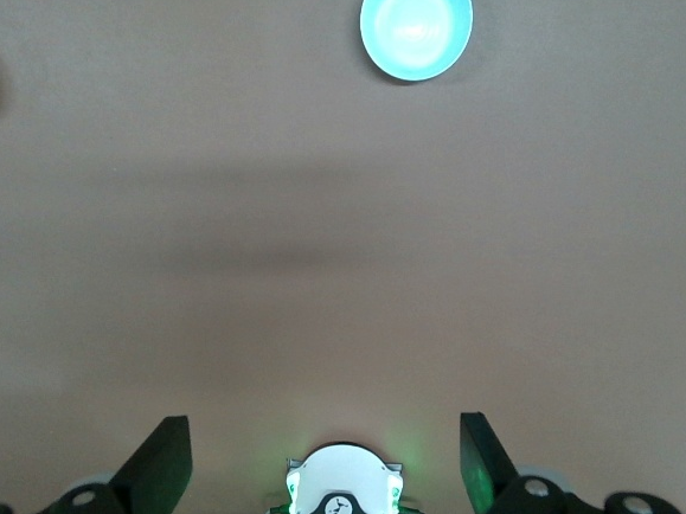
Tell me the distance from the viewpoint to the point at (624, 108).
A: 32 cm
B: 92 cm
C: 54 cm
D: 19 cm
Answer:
C: 54 cm
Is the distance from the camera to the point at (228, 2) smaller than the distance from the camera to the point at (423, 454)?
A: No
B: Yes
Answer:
B: Yes
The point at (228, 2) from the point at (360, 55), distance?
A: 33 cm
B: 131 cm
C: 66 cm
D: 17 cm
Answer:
D: 17 cm
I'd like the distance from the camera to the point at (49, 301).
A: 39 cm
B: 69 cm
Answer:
B: 69 cm
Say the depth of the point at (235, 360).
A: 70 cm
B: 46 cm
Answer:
A: 70 cm
